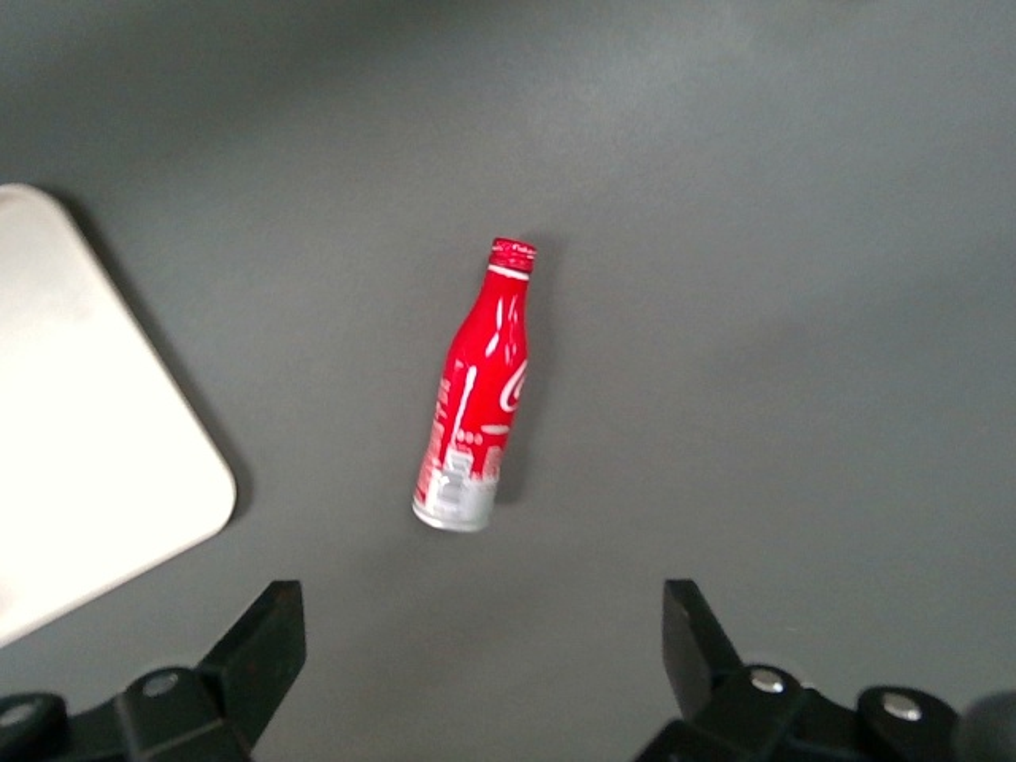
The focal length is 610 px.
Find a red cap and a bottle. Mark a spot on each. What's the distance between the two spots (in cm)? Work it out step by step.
Red cap: at (516, 254), depth ~ 37.6 cm
Bottle: at (484, 365), depth ~ 37.7 cm
Gap across the image ~ 7.1 cm
Depth gap = 37.7 - 37.6 = 0.1 cm
Distance = sqrt(gap across the image**2 + depth gap**2) = sqrt(7.1**2 + 0.1**2) = 7.1 cm
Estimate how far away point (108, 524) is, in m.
0.440
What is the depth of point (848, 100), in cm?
39.2
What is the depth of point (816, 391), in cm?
42.7
